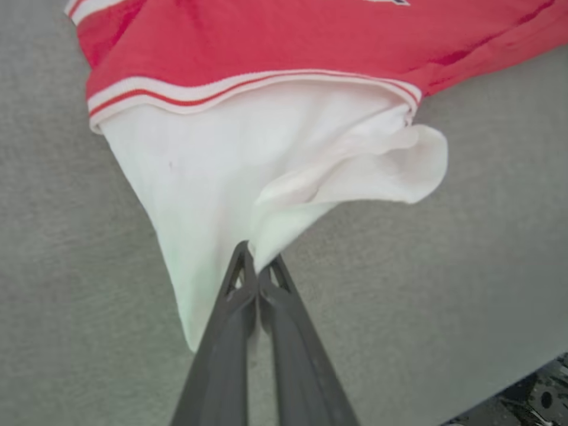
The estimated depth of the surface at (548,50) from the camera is 22.7 cm.
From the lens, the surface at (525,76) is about 21.7 cm away.
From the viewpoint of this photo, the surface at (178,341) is 14.9 cm away.
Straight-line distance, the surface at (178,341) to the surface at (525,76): 29.3 cm.
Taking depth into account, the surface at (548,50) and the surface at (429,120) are 13.5 cm apart.
